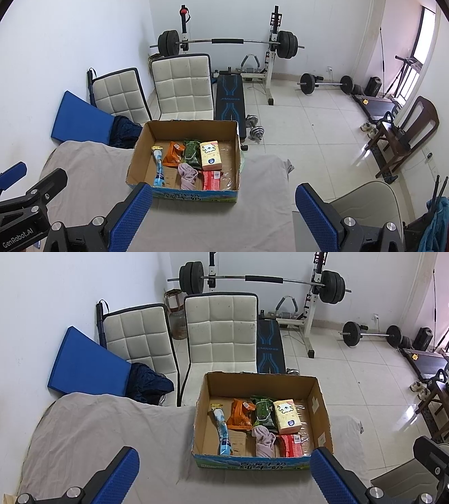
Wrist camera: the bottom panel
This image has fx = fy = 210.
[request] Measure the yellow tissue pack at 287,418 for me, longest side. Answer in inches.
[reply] 3.8 inches.
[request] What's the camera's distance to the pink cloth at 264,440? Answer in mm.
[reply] 505 millimetres.
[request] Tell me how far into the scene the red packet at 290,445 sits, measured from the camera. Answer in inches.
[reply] 20.1 inches.
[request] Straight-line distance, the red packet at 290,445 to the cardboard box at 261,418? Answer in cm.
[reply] 11.0 centimetres.
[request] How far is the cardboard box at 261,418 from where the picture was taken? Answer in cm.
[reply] 56.2 centimetres.
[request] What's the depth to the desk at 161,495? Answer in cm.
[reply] 45.7 centimetres.
